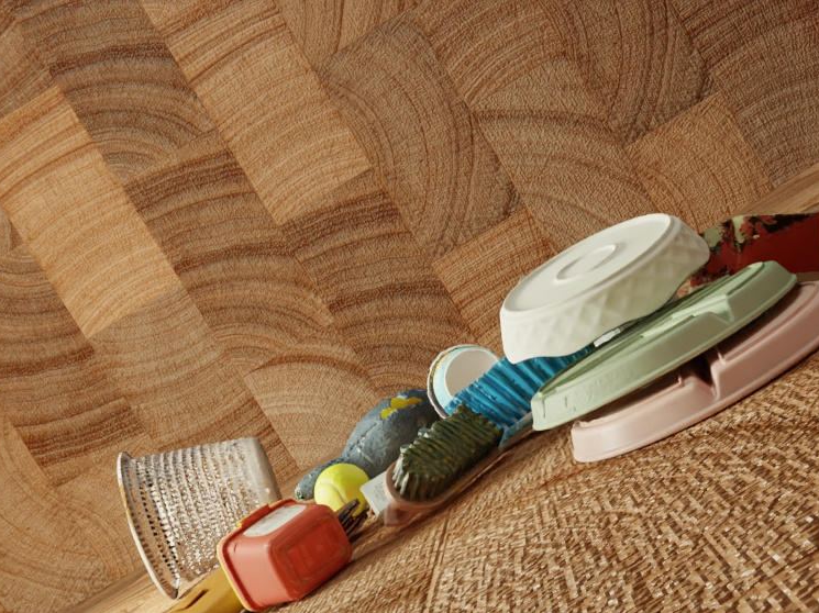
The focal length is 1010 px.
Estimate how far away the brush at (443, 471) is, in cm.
92.5
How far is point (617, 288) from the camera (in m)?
0.886
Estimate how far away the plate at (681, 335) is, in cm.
77.7
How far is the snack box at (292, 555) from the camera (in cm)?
87.4
